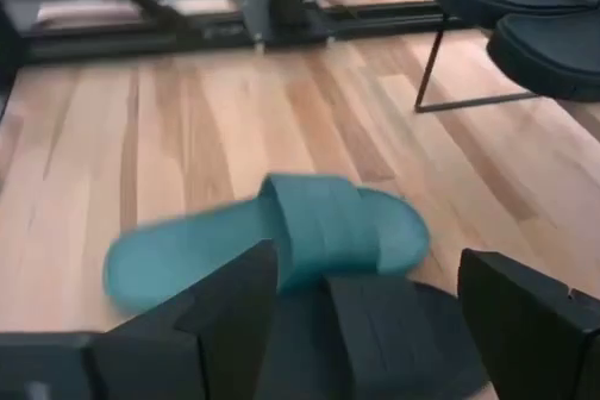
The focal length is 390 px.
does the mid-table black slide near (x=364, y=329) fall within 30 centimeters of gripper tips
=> yes
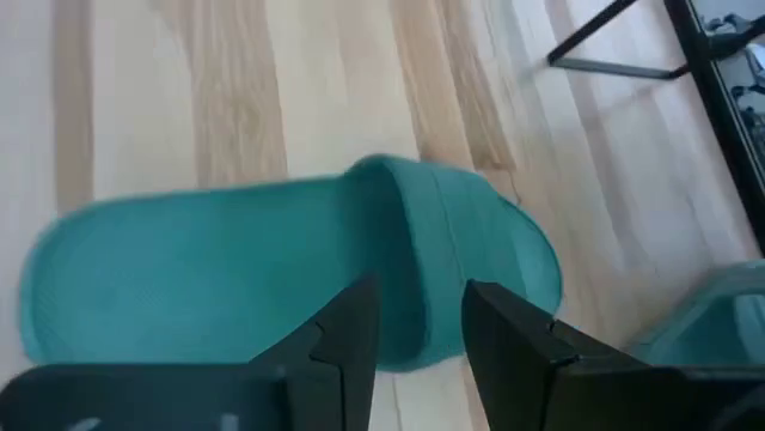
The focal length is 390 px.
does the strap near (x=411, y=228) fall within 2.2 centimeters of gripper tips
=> no
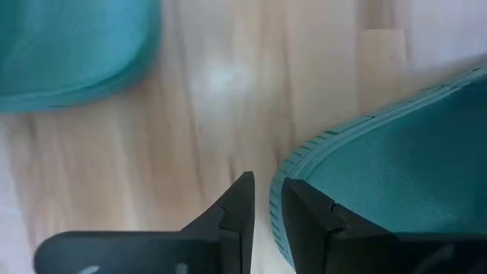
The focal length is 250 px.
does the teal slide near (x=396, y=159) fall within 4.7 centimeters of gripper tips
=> no
